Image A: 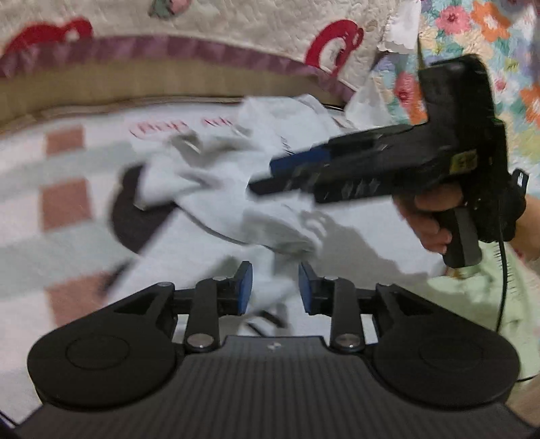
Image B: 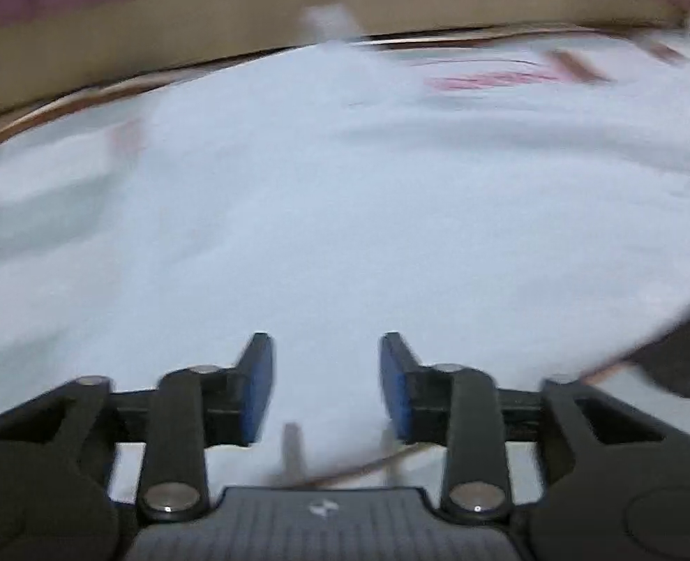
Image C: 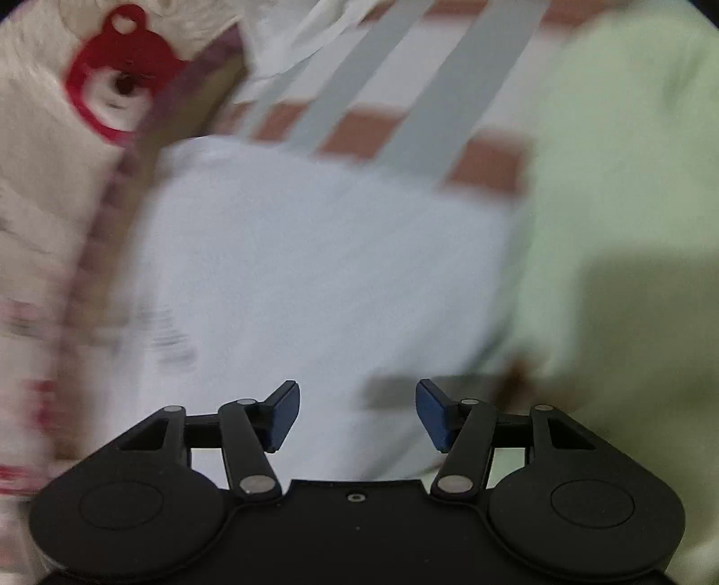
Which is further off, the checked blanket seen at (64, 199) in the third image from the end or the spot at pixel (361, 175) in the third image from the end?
the checked blanket seen at (64, 199) in the third image from the end
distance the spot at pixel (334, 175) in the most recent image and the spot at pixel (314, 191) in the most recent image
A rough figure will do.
21 mm
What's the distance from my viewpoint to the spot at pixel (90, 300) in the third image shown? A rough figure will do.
447 mm
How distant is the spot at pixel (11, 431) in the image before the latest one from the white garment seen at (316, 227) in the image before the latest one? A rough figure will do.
253 mm
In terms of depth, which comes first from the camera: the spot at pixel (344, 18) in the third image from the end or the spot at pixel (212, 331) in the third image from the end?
the spot at pixel (212, 331) in the third image from the end
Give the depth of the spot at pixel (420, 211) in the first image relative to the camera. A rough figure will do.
161 mm
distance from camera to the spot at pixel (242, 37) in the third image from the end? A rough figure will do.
395 mm
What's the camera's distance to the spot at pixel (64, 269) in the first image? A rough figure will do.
169 mm
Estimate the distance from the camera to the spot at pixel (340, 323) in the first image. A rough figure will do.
70 mm
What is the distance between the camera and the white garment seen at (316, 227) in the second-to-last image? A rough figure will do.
315 mm
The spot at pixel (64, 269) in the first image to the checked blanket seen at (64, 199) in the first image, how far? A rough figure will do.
85 mm
